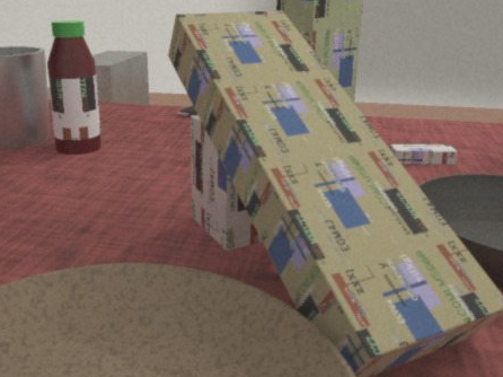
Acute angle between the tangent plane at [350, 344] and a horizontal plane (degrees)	90
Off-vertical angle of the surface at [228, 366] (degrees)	89
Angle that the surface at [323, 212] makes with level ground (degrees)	31
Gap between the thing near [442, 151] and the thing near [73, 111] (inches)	11
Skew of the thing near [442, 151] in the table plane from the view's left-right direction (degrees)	1
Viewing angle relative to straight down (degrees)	68
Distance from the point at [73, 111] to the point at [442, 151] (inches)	14
